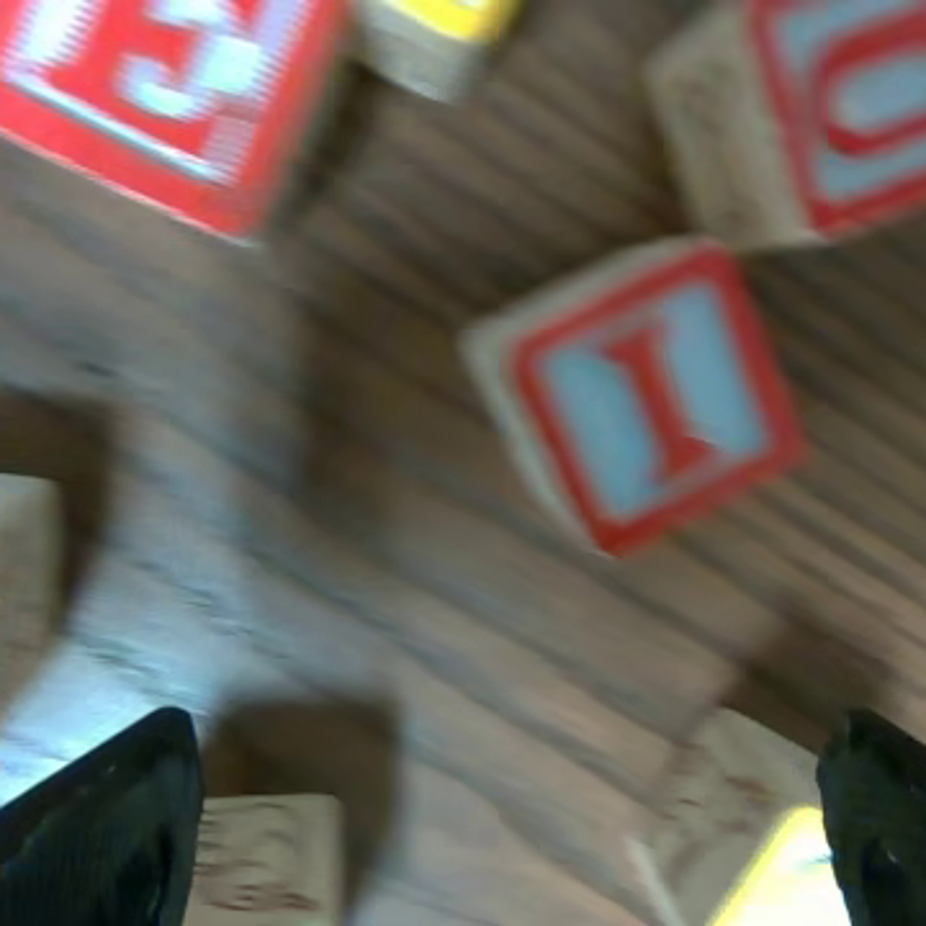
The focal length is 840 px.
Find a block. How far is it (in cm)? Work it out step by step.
Location: (628, 374)
Endpoints: (579, 272), (699, 512)
Apparent size = √((699 − 579)² + (512 − 272)²) = 268 px
Actual size ≈ 3.3 cm
Depth = focal length × actual size ÷ apparent size = 840 × 3.3 ÷ 268 = 10.3 cm
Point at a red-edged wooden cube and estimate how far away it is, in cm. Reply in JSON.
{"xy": [165, 91], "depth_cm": 8.5}
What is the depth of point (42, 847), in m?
0.07
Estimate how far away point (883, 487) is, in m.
0.14
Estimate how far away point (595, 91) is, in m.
0.12
